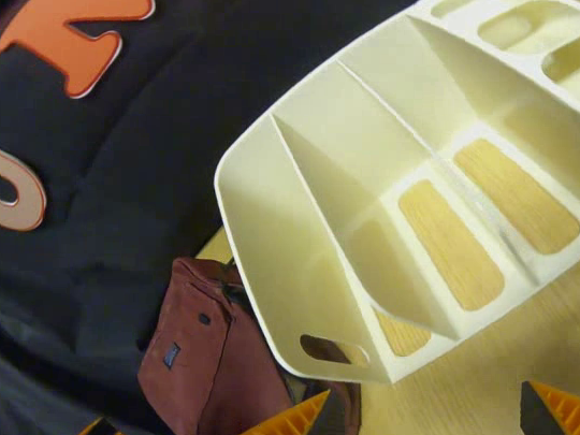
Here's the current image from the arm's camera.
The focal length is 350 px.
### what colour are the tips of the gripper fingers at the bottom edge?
orange and black

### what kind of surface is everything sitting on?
it looks like a light wooden surface, with dark cloth next to it.

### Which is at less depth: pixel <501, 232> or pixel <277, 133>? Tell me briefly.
The nearer one is pixel <501, 232>.

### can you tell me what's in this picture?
a cream plastic organiser with dividers and slots sits on a pale wood-look surface, next to a maroon fabric bag and some black cloth with orange lettering.

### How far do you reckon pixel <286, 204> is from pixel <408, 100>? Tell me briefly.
Somewhere around 178 mm.

